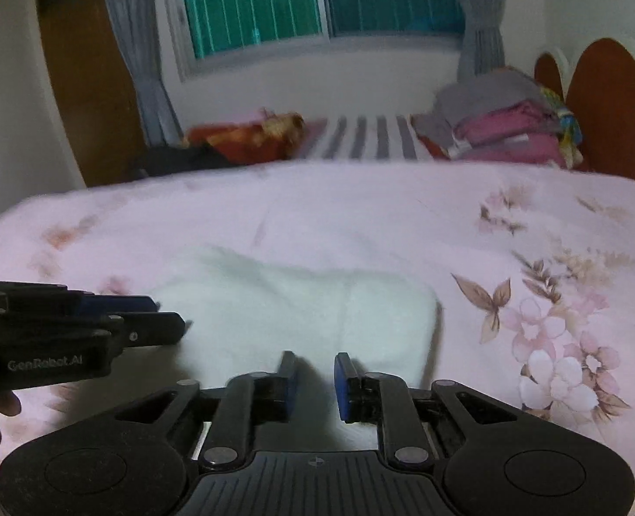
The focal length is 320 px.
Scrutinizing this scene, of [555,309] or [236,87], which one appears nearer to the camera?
[555,309]

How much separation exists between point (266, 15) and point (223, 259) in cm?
182.3

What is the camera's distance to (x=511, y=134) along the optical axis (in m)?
0.935

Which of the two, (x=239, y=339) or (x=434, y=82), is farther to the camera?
(x=434, y=82)

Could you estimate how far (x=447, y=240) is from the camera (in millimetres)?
265

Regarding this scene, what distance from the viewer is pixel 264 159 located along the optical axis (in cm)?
108.2

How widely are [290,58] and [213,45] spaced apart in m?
0.485

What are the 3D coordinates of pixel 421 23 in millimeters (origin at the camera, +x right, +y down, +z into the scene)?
(546, -1263, 1335)

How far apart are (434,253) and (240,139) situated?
3.762ft

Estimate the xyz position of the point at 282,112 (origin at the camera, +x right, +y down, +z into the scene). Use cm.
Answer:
(-19.6, -83.4, 172.1)

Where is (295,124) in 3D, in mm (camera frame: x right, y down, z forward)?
(-92, -576, 1318)

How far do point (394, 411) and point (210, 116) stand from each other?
2034 mm

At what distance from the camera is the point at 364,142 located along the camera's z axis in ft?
4.275

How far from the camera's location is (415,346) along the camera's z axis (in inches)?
5.80

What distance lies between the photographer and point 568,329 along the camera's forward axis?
0.565 feet

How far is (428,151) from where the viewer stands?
1.139m

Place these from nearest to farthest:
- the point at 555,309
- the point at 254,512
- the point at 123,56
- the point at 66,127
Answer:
1. the point at 254,512
2. the point at 555,309
3. the point at 123,56
4. the point at 66,127

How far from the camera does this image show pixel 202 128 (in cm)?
144.6

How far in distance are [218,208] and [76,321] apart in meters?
0.255

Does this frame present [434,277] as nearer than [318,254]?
Yes

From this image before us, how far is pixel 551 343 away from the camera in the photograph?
0.168 metres

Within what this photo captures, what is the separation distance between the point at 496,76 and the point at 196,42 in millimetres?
1636

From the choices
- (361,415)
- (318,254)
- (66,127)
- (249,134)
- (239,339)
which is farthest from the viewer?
(66,127)
